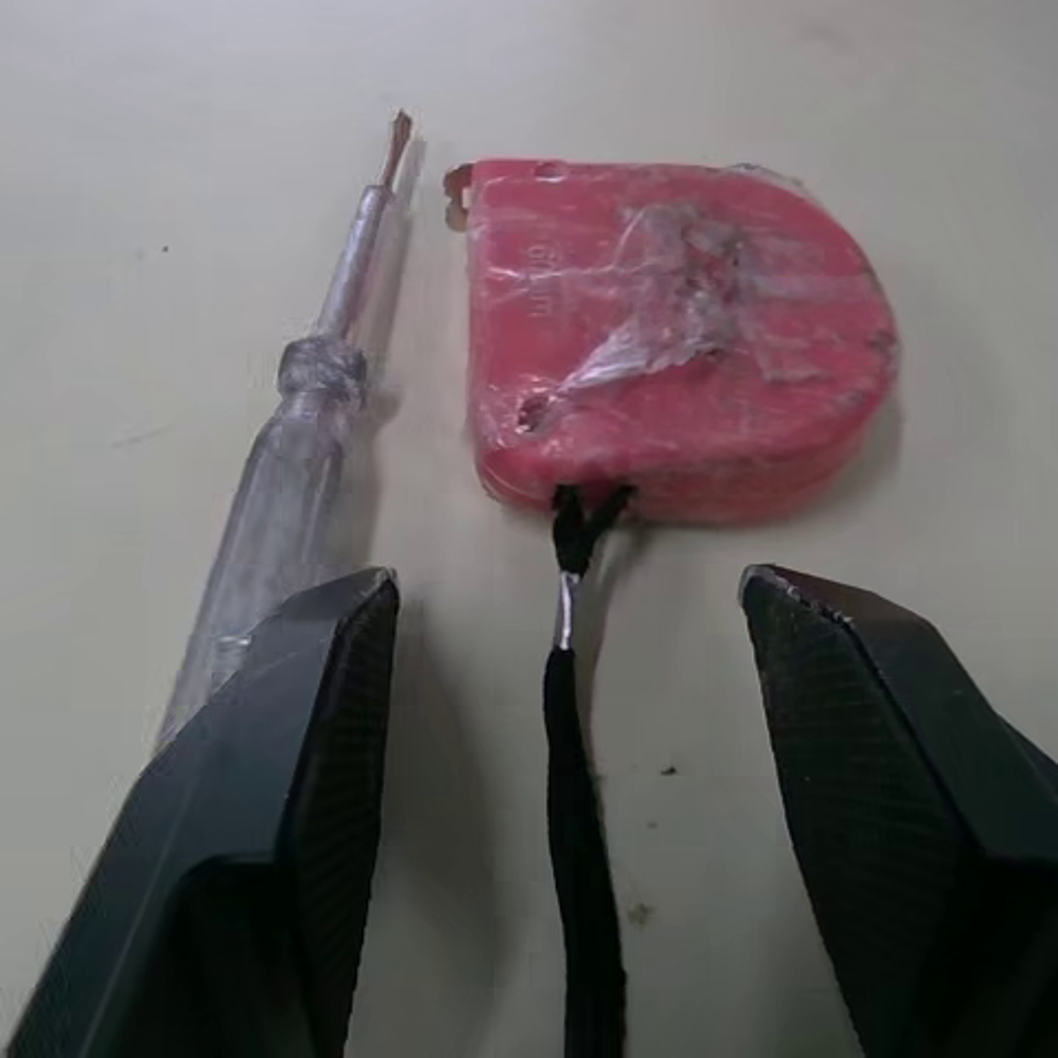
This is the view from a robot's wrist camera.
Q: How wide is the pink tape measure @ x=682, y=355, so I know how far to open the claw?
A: Around 5.8 cm across.
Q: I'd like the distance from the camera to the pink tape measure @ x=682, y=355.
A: Depth: 11.2 cm.
